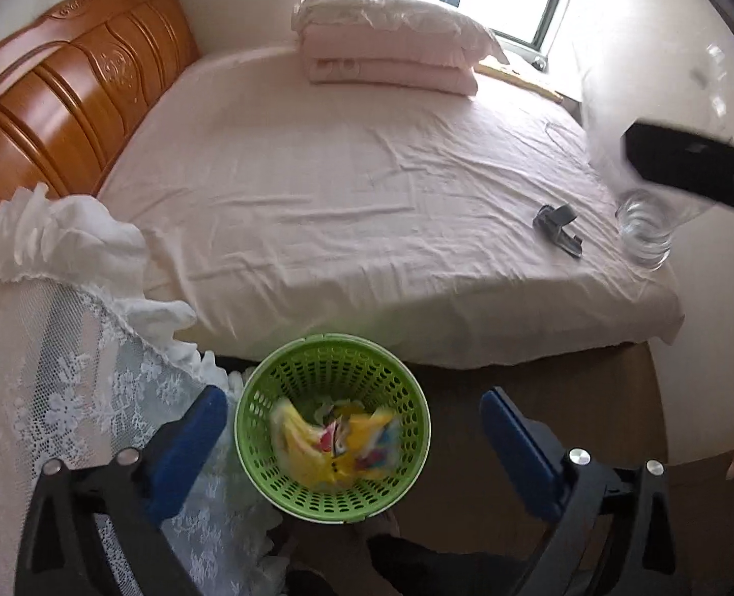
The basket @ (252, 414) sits 416mm from the camera.
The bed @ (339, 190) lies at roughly 633mm from the camera.
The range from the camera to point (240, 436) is 363mm.
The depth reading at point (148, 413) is 217mm.
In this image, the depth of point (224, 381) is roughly 407mm.
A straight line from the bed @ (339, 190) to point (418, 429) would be 485mm long.
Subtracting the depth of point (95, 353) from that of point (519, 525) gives 592mm.
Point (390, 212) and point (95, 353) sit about 559mm from each other.
